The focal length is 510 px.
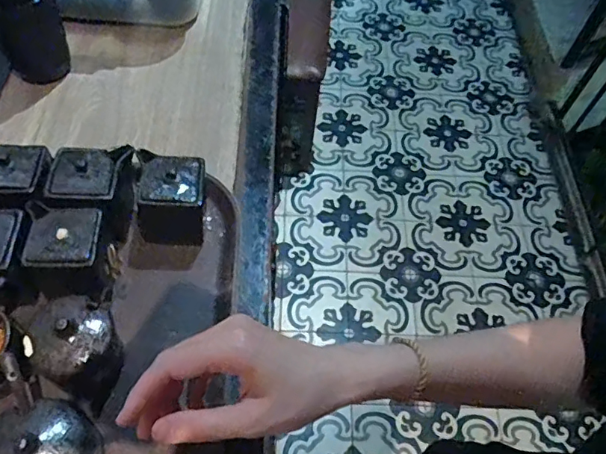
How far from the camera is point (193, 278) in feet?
1.573

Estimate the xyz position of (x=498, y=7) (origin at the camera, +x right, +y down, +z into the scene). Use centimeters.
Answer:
(88.7, -99.4, 231.5)

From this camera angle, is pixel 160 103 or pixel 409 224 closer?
pixel 160 103

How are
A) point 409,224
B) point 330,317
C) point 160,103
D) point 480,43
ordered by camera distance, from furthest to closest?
point 480,43
point 409,224
point 330,317
point 160,103

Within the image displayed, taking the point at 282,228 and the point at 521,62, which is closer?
the point at 282,228

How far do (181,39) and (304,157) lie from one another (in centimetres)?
119.4

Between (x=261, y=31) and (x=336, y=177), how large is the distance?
1.190 metres

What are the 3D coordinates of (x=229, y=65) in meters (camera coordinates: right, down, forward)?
(-0.092, -0.203, 0.640)

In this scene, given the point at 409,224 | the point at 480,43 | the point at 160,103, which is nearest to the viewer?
the point at 160,103

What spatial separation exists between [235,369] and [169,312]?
17.0 cm

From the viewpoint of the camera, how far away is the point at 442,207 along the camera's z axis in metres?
1.792

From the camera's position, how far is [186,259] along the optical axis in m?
0.489

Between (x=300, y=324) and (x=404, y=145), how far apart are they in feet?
2.709

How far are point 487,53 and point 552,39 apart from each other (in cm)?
25.7

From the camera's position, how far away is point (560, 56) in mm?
2119

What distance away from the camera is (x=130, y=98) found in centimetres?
59.6

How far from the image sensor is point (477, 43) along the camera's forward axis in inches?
88.59

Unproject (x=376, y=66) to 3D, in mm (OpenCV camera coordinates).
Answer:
(308, -674, 2148)

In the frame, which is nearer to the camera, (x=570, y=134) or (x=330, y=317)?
(x=330, y=317)

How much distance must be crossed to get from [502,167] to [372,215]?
565 mm

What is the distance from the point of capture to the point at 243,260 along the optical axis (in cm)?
49.3

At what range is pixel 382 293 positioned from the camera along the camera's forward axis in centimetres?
159.8

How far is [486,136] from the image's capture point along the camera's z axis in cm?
199.8
